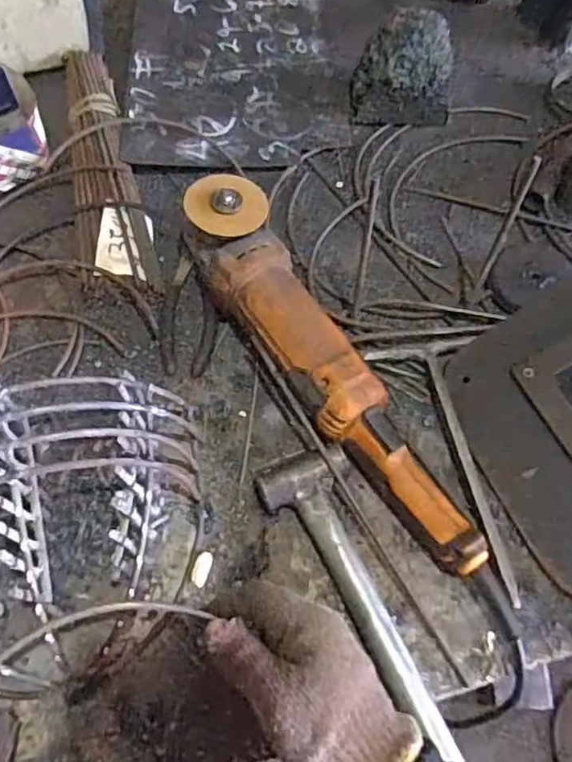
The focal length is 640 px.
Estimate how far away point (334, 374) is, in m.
0.486
